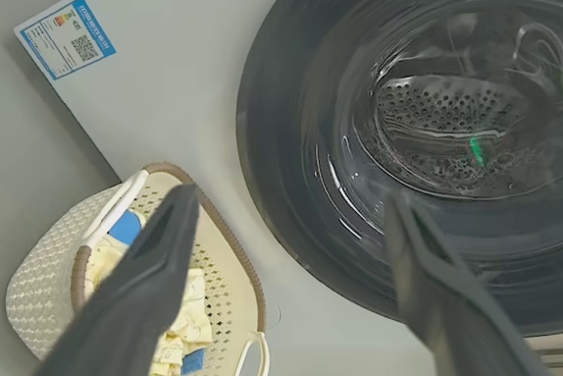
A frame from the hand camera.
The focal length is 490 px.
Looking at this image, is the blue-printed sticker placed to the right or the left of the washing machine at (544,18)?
left
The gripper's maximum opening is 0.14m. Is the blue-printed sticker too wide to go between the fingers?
No
